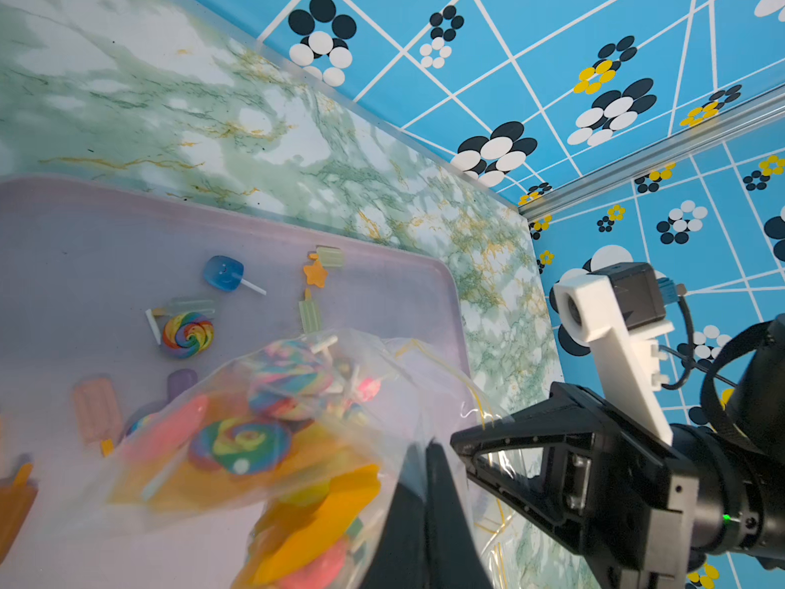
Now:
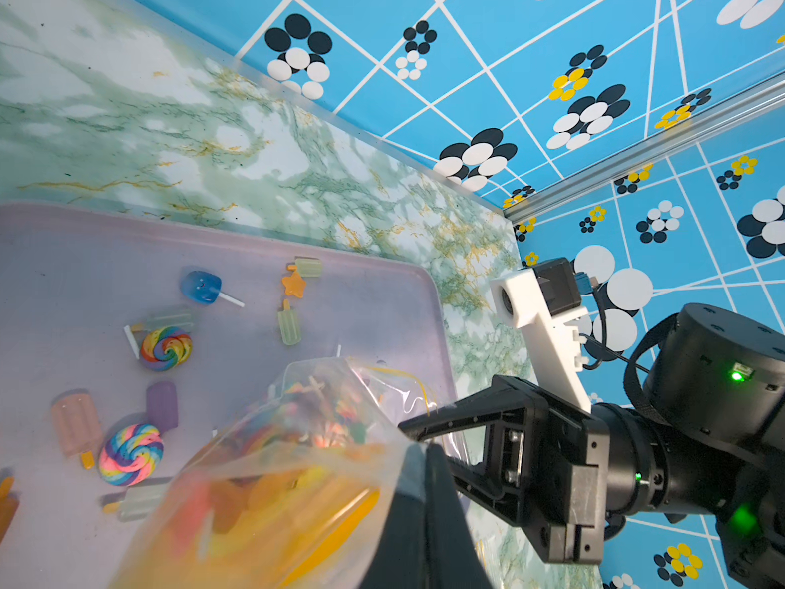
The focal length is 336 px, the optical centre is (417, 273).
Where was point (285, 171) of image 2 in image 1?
[306, 158]
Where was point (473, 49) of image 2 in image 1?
[500, 37]
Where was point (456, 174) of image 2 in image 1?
[474, 168]
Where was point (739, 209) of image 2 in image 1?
[766, 211]
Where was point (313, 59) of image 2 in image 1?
[336, 43]
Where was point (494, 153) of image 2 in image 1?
[513, 147]
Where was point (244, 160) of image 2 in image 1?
[266, 145]
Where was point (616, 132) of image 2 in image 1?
[640, 129]
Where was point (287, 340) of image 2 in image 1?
[308, 331]
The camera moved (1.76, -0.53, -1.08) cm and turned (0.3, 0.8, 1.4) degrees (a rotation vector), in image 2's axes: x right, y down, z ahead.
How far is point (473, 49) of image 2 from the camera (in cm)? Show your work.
Match in image 1: (500, 37)
Lens distortion: small, but non-square pixels can throw off triangulation
Depth: about 40.4 cm
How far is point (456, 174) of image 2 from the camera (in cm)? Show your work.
Match in image 1: (474, 168)
Lens distortion: small, but non-square pixels can throw off triangulation
Depth: about 63.8 cm
